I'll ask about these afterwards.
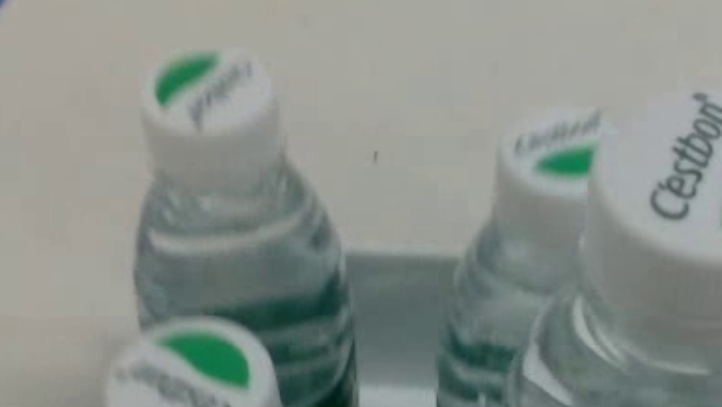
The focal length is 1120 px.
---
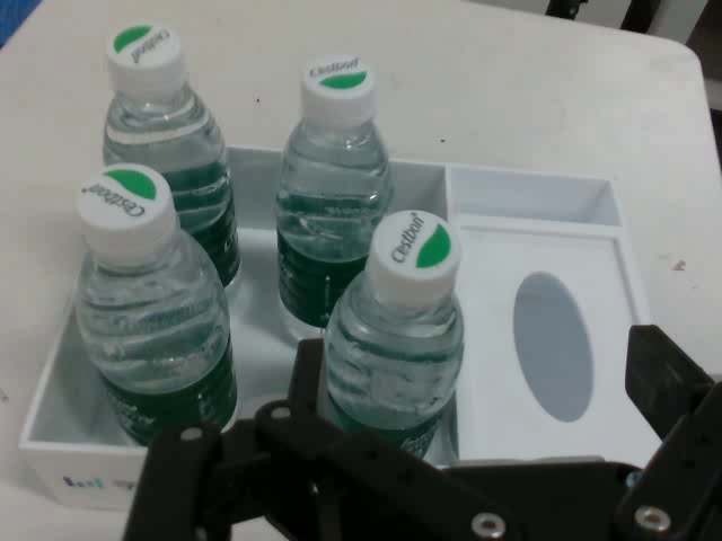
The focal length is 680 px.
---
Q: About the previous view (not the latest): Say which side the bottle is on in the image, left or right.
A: right
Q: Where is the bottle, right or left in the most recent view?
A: left
